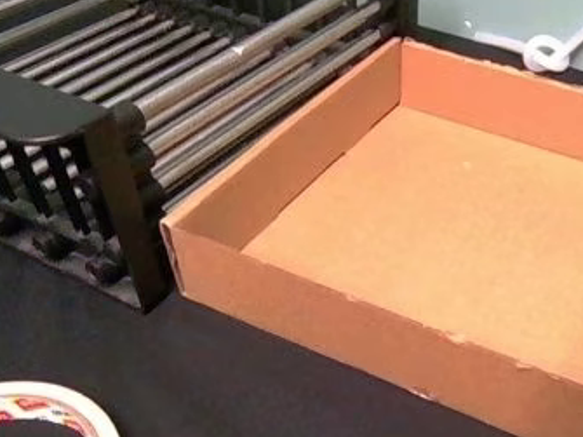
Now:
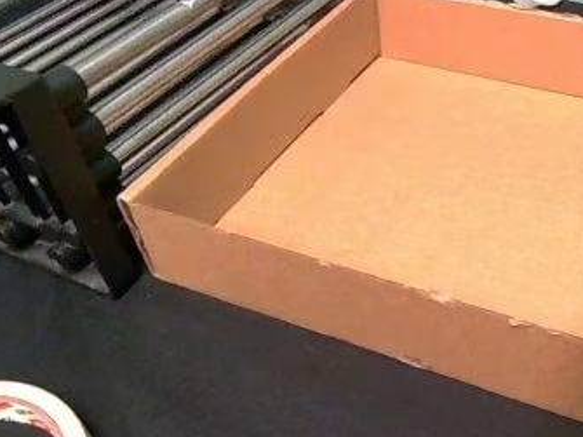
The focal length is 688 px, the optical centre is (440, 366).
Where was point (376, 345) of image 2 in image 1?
[389, 375]
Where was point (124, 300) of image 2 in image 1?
[153, 315]
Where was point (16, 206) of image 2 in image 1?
[58, 219]
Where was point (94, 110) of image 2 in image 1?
[148, 141]
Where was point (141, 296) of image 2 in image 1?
[169, 313]
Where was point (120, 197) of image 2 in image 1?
[163, 221]
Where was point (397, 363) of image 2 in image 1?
[407, 393]
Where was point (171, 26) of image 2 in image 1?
[221, 70]
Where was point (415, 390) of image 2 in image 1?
[422, 419]
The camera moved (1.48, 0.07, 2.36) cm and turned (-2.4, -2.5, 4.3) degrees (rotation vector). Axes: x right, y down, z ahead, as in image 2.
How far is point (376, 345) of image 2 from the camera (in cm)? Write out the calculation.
Same point in image 1: (389, 375)
Lens distortion: small
Corrected for the turn = (389, 375) rotated by (2.4, 2.5, -4.3) degrees = (419, 349)
Shift in x = 419 - 376 = 43 px
Pixels from centre = 419 - 440 = -21 px
Depth = (focal length × move right - pixels from centre × move ahead) / shift = (688 × 1.48 - (-21) × 2.36) / 43 = (1018.24 - (-49.56)) / 43 = 1067.8 / 43 = 24.8 cm
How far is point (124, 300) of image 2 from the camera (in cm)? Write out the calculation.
Same point in image 1: (153, 315)
Lens distortion: small
Corrected for the turn = (153, 315) rotated by (2.4, 2.5, -4.3) degrees = (183, 307)
Shift in x = 183 - 124 = 59 px
Pixels from centre = 183 - 440 = -257 px
Depth = (focal length × move right - pixels from centre × move ahead) / shift = (688 × 1.48 - (-257) × 2.36) / 59 = (1018.24 - (-606.52)) / 59 = 1624.76 / 59 = 27.5 cm
